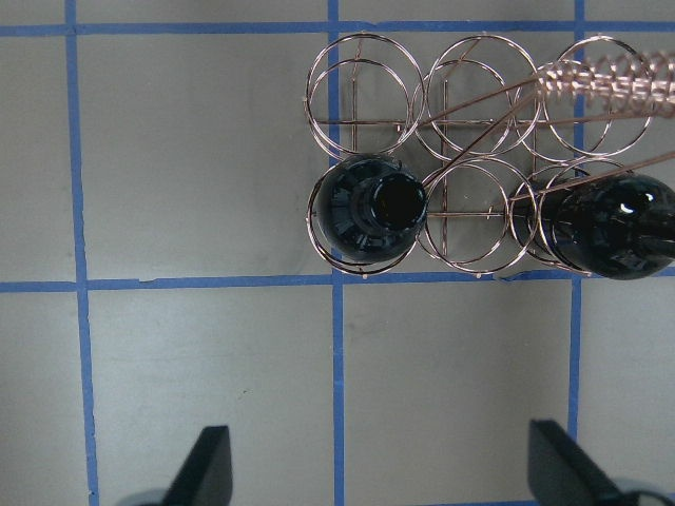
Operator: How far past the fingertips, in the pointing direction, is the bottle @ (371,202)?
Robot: 0.064 m
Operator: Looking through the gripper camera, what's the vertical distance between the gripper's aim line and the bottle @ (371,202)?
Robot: up by 0.076 m
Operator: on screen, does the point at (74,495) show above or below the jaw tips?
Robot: below
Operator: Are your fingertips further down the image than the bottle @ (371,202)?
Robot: yes
